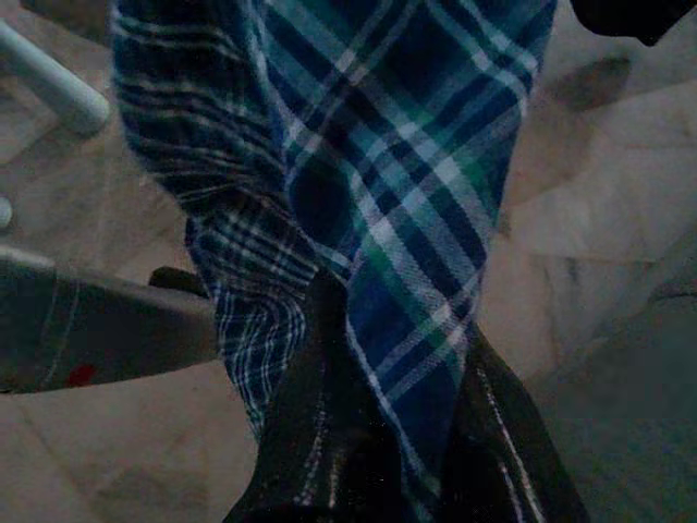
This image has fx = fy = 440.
From the camera, how far is the cloth near (381, 219), in cm? Digits only. 6.2
Compared with the spot at (327, 355), is the spot at (161, 93) closer to the camera? No
Say the depth of the spot at (541, 145). Report lengths in cm. Digits only. 84.2
Can you tell me which is farther away, the spot at (86, 204) or the spot at (377, 228)? spot at (86, 204)
How far off is the spot at (280, 19) from whoever took this picture, in cm? Digits only. 6.5
does the camera sit more than 50cm from the spot at (72, 372) No
How far does the spot at (327, 355) sit from the cloth near (381, 219), in cm? Digits only. 2.1
